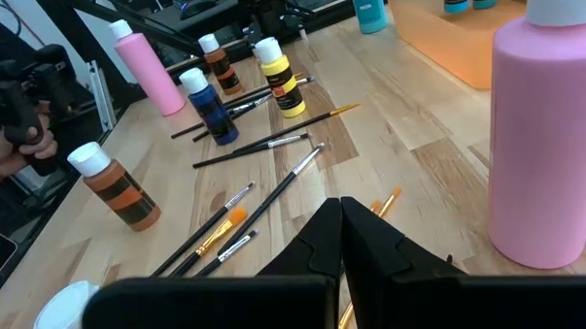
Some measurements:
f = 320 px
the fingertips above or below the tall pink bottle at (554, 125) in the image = below
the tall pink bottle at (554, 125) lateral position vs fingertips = right: 0.088 metres
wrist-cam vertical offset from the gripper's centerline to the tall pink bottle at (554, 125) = up: 0.022 metres
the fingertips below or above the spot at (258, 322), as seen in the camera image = above
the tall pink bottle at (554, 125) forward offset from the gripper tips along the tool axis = 0.028 metres
